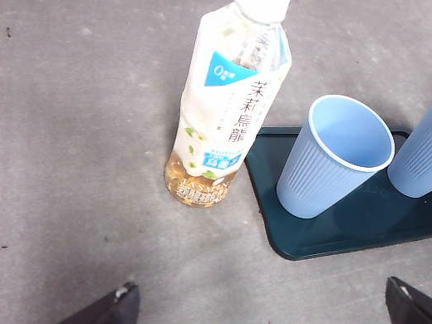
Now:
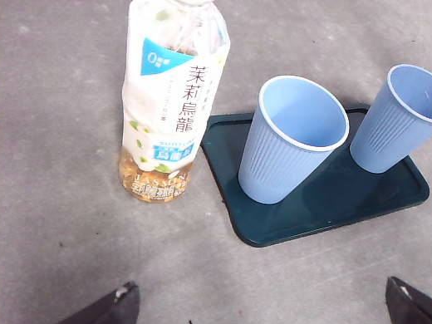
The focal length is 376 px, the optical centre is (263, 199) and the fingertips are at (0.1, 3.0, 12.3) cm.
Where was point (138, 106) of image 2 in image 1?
[196, 115]
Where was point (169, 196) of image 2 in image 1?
[210, 202]
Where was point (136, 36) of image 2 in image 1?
[204, 48]
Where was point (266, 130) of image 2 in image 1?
[312, 146]
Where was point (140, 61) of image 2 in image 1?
[206, 72]
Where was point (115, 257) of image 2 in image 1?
[155, 256]
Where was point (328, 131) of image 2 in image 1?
[374, 152]
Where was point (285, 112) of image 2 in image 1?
[332, 130]
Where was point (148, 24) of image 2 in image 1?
[214, 38]
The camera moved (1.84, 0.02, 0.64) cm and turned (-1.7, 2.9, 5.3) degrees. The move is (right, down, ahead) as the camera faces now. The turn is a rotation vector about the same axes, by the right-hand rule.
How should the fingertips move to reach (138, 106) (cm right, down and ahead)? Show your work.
In image 1: (196, 115)
Lens distortion: small
Corrected for the turn = (196, 115) rotated by (1.7, -2.9, -5.3) degrees = (167, 110)
Parallax in x = 167 - 138 = 29 px
Pixels from centre = 167 - 263 = -96 px
Depth = (focal length × move right - pixels from centre × move ahead) / parallax = (376 × 1.84 - (-96) × 0.64) / 29 = (691.84 - (-61.44)) / 29 = 753.28 / 29 = 26.0 cm
Right of the camera = (x - centre x) × depth / focal length = (138 - 263) × 26.0 / 376 = -8.6 cm
Down from the camera = (y - centre y) × depth / focal length = (106 - 199) × 26.0 / 376 = -6.4 cm
From the fingertips = (right, down, depth) - fingertips = (-8.6, -6.4, 26.0) - (0.1, 3.0, 12.3) = (-8.7, -9.4, 13.7) cm
Would the fingertips close on that exact spot? no
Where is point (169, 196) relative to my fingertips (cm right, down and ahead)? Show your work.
In image 1: (210, 202)
Lens distortion: small
Corrected for the turn = (210, 202) rotated by (1.7, -2.9, -5.3) degrees = (190, 197)
Parallax in x = 190 - 169 = 21 px
Pixels from centre = 190 - 263 = -73 px
Depth = (focal length × move right - pixels from centre × move ahead) / parallax = (376 × 1.84 - (-73) × 0.64) / 21 = (691.84 - (-46.72)) / 21 = 738.56 / 21 = 35.2 cm
Right of the camera = (x - centre x) × depth / focal length = (169 - 263) × 35.2 / 376 = -8.8 cm
Down from the camera = (y - centre y) × depth / focal length = (196 - 199) × 35.2 / 376 = -0.3 cm
From the fingertips = (right, down, depth) - fingertips = (-8.8, -0.3, 35.2) - (0.1, 3.0, 12.3) = (-8.9, -3.3, 22.9) cm
Would the fingertips close on that exact spot? no
